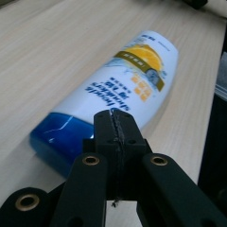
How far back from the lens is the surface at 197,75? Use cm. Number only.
26.2
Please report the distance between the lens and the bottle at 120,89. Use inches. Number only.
6.1
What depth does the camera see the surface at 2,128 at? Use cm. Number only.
14.5
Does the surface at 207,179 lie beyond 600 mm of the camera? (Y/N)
N
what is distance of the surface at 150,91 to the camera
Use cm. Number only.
17.0
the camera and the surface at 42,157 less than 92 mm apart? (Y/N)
N
